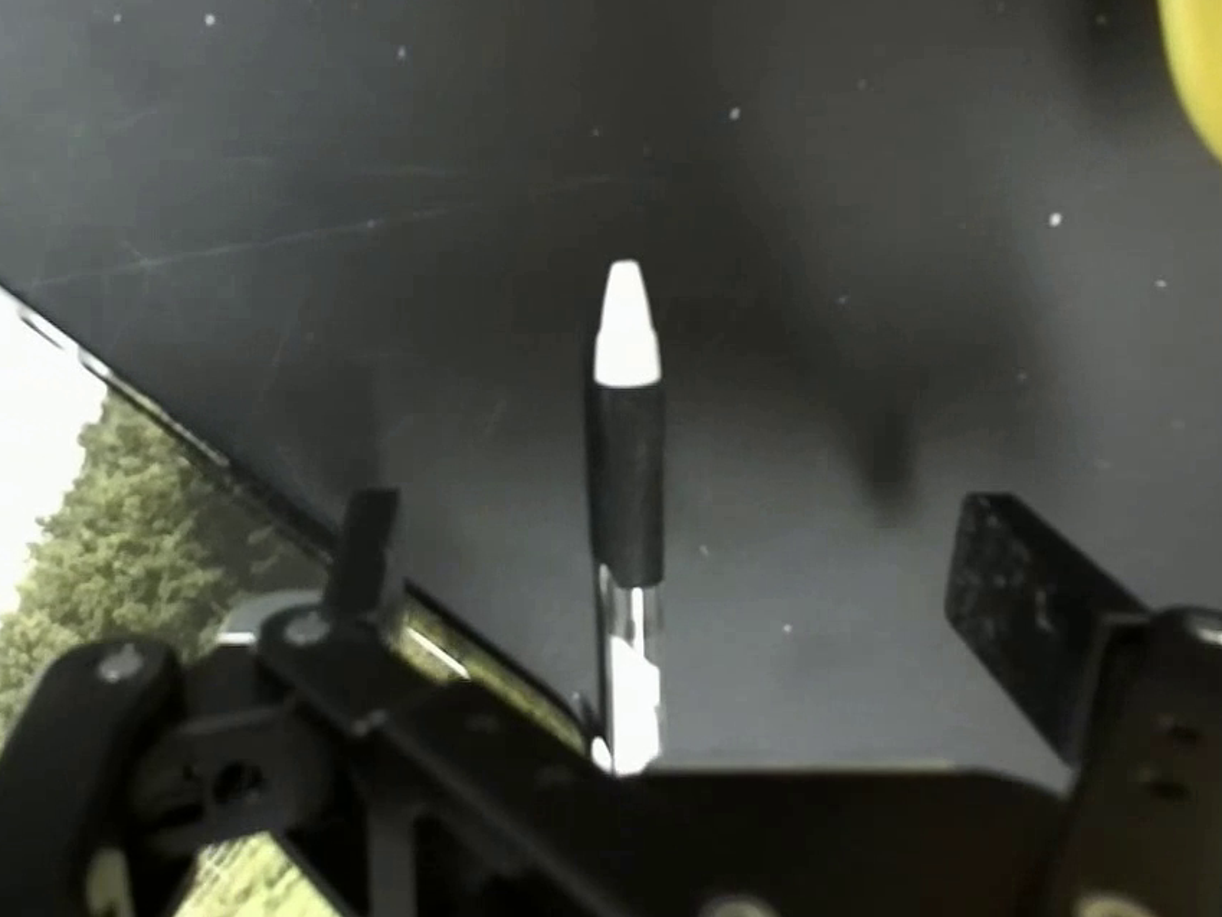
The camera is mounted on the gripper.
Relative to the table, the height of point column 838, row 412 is 0.0 cm.
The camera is 17.0 cm above the table.
